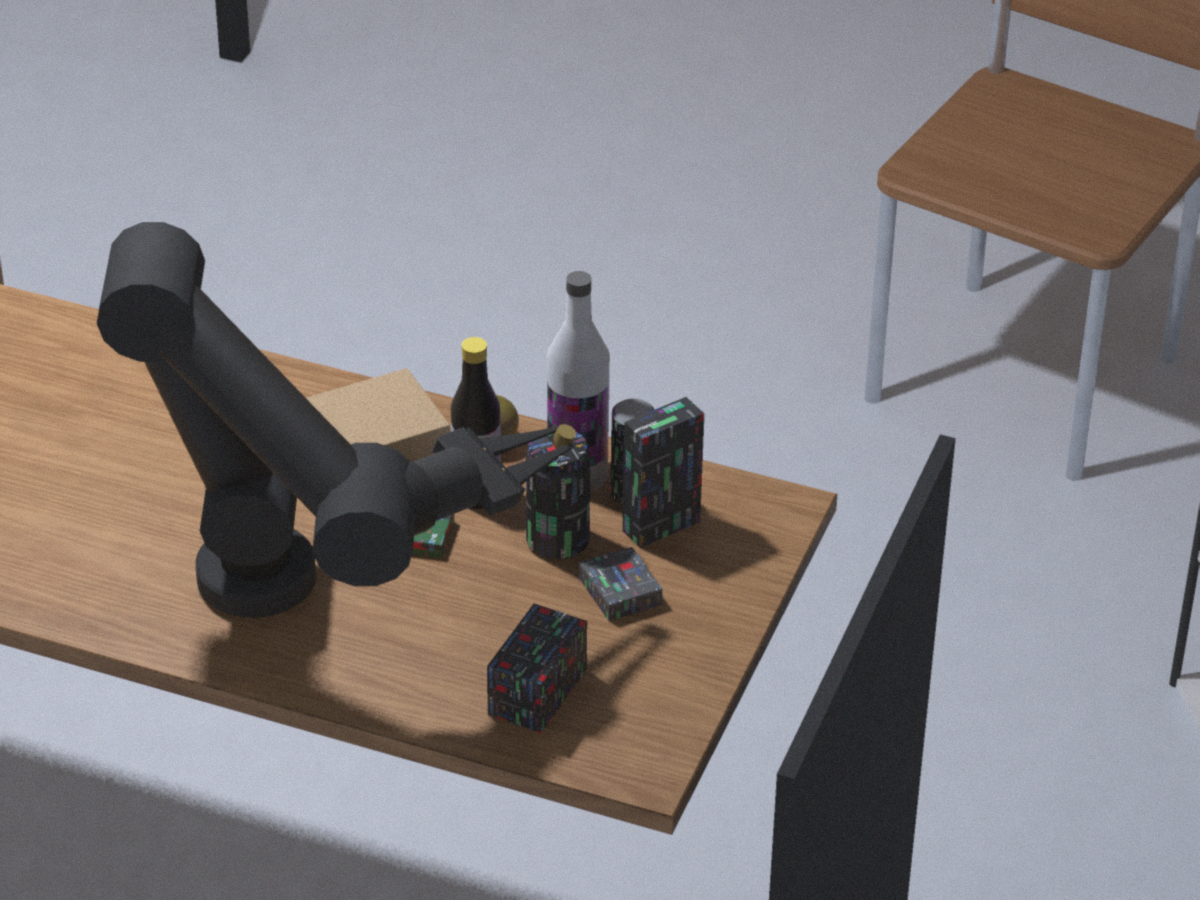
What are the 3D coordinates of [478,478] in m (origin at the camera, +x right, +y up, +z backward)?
(-0.135, -0.032, -3.568)

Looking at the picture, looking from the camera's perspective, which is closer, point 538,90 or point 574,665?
point 574,665

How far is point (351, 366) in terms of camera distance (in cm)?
556.2

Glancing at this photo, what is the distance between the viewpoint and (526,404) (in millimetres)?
5486

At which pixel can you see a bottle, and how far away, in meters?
(581,376), 3.852 meters

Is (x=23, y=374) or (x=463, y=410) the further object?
(x=23, y=374)

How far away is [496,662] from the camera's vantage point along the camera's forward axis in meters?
3.62

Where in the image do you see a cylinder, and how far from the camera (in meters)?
(563,436), 3.686 meters

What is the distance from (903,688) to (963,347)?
1.77 metres

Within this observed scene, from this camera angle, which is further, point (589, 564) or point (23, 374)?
point (23, 374)

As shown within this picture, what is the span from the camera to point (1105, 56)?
6355mm

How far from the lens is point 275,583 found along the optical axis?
12.406ft

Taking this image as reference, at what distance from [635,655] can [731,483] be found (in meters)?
0.34

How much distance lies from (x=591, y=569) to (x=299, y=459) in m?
0.48

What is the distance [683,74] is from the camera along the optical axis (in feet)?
20.63

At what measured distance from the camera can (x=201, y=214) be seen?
590.8 cm

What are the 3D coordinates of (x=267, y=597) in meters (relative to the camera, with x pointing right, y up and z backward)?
(-0.389, -0.173, -3.767)

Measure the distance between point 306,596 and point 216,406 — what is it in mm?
372

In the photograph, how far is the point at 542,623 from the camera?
367.0 centimetres
